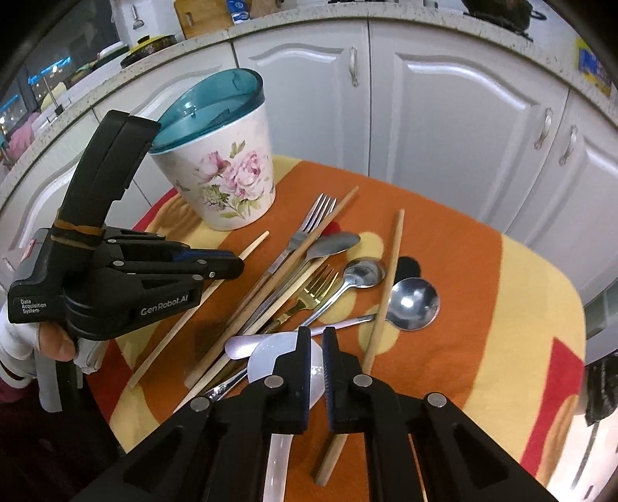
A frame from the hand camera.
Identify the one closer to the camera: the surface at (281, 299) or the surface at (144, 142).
the surface at (144, 142)
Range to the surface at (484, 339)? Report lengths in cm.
~14.8 cm
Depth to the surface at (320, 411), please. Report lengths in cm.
~14.1 cm
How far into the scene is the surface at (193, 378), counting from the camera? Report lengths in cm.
~15.4 cm
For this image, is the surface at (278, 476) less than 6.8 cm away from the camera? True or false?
false
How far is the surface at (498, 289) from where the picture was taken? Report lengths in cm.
~16.7 cm
